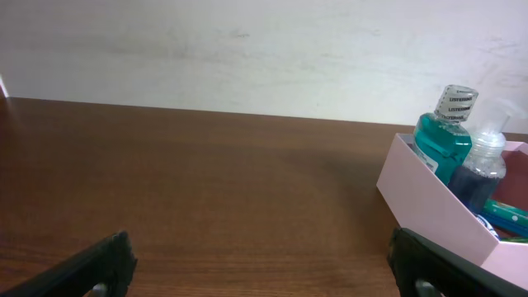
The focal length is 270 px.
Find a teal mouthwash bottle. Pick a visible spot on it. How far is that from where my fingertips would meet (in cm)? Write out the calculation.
Where the fingertips would meet: at (262, 244), depth ≈ 9.5 cm
Teal mouthwash bottle: at (442, 139), depth ≈ 30.1 cm
Ahead = object depth − fingertip depth = 30.1 − 9.5 = 20.6 cm
Right of the fingertips ≈ 20.2 cm
Down from the fingertips ≈ -4.4 cm
Straight-line distance = √(ahead² + right² + down²) = √(20.6² + 20.2² + (-4.4)²) = 29.2 cm
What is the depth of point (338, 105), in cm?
62.6
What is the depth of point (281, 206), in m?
0.362
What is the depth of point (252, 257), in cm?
28.9
